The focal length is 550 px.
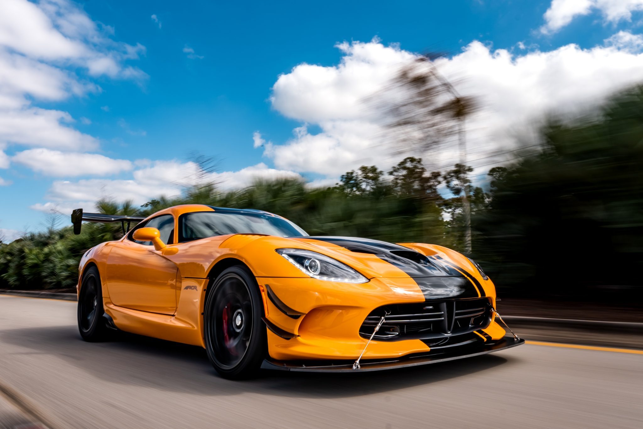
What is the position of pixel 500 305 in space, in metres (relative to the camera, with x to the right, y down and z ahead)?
(2.22, 1.13, 6.85)

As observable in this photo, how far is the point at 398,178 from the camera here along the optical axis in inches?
371

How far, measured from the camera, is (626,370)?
150 inches

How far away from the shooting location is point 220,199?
44.1ft

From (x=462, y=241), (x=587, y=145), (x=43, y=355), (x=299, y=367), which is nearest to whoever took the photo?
(x=299, y=367)

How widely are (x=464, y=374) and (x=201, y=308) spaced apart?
1.89m

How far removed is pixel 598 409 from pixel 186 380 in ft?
8.26

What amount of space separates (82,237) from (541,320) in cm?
1471

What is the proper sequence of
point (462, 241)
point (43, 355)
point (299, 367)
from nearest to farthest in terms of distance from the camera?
point (299, 367) < point (43, 355) < point (462, 241)

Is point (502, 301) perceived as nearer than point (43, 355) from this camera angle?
No

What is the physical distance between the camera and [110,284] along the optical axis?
541cm

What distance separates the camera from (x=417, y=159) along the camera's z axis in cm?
953

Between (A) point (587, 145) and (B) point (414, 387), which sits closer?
(B) point (414, 387)

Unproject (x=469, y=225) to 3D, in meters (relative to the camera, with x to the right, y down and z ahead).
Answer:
(2.08, 0.15, 7.75)

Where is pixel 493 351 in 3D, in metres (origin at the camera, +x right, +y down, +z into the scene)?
(1.15, 0.91, 3.69)

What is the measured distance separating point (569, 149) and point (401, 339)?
4.41m

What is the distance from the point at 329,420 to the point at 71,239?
53.3 feet

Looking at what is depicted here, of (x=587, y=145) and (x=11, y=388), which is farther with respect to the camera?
(x=587, y=145)

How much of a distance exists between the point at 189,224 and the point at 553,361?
10.3 feet

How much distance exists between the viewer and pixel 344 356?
3.22 m

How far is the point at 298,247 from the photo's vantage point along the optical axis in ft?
12.1

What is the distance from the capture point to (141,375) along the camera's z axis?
12.9 ft

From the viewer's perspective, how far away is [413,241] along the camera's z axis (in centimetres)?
859
